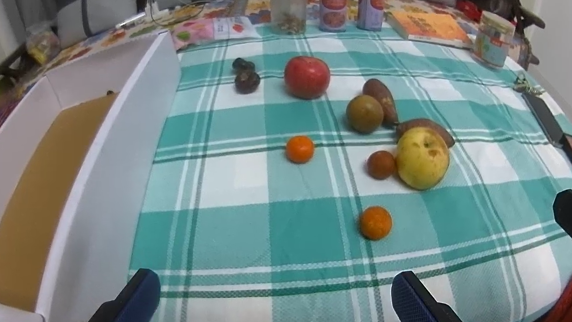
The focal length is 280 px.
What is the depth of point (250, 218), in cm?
28.3
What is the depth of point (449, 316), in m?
0.073
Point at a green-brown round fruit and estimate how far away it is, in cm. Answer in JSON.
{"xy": [365, 115], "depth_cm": 32.2}
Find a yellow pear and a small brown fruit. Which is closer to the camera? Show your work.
Yellow pear: at (423, 156), depth ≈ 25.7 cm
Small brown fruit: at (380, 164), depth ≈ 28.8 cm
Compare the depths: 25.7 < 28.8
Closer: yellow pear
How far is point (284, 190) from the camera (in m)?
0.301
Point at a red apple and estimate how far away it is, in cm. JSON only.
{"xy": [306, 75], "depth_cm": 36.5}
